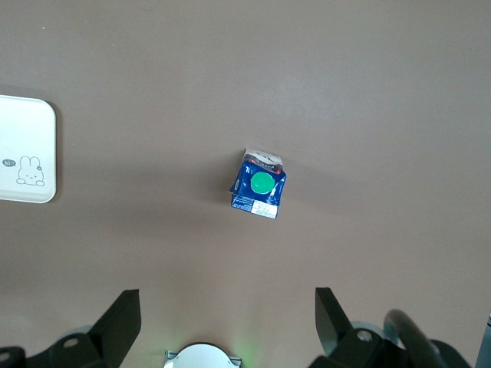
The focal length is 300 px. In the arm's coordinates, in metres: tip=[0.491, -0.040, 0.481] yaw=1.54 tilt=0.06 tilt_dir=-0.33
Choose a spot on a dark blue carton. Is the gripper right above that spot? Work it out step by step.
Dark blue carton: at (256, 189)
Where the gripper would land: (241, 191)
Offset right in the picture ~ 0.022 m
Offset up in the picture ~ 0.003 m
Picture right, in the arm's axes = (cos(yaw), sin(yaw)) = (cos(1.54), sin(1.54)) = (0.031, 1.000)
Picture up, in the arm's axes = (-sin(yaw), cos(yaw)) = (-1.000, 0.031)
Move = offset right * picture right + offset up * picture up = 0.022 * (0.031, 1.000) + 0.003 * (-1.000, 0.031) = (-0.002, 0.022) m
Goal = tip + move = (0.491, -0.040) + (-0.002, 0.022) = (0.489, -0.018) m
Distance to move = sqrt((-0.002)**2 + 0.022**2) = 0.022 m
Lined up (within 0.02 m)? 0.022 >= 0.02, so no
